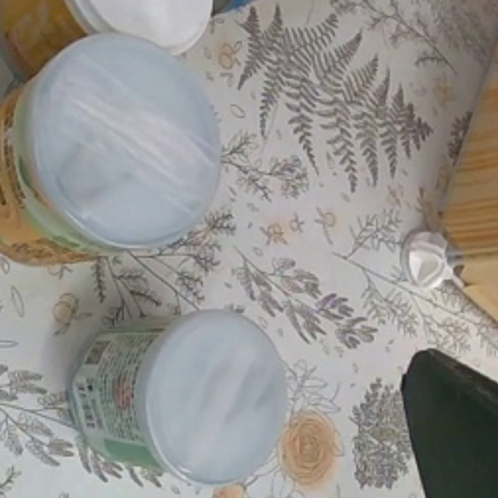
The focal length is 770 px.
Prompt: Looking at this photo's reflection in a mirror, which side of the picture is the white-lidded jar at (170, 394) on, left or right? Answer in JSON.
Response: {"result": "right"}

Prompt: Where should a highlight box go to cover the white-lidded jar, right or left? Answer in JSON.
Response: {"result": "left"}

